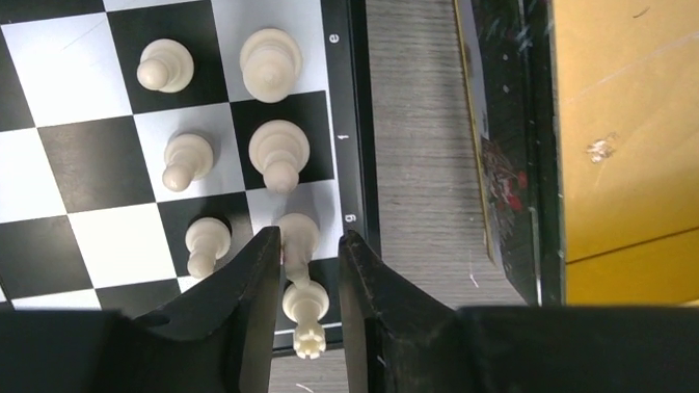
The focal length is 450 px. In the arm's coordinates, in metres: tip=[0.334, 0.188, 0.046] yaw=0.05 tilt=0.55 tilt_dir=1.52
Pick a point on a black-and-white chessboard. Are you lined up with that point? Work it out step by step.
Black-and-white chessboard: at (34, 219)
Where the gripper would land: (304, 221)
Offset right in the picture ≈ -0.095 m
Offset up in the picture ≈ 0.003 m
Picture right, in the arm's axes = (cos(yaw), sin(yaw)) = (cos(0.05), sin(0.05)) = (0.999, 0.050)
Picture up, in the arm's axes = (-sin(yaw), cos(yaw)) = (-0.050, 0.999)
Move = offset right · picture right + offset up · picture up = -0.095 · (0.999, 0.050) + 0.003 · (-0.050, 0.999) = (-0.095, -0.002) m
New position = tip + move = (0.334, 0.188) + (-0.095, -0.002) = (0.239, 0.186) m
Distance to move = √((-0.095)² + (-0.002)²) = 0.095 m
Lined up (within 0.02 m)? 0.095 ≥ 0.02, so no
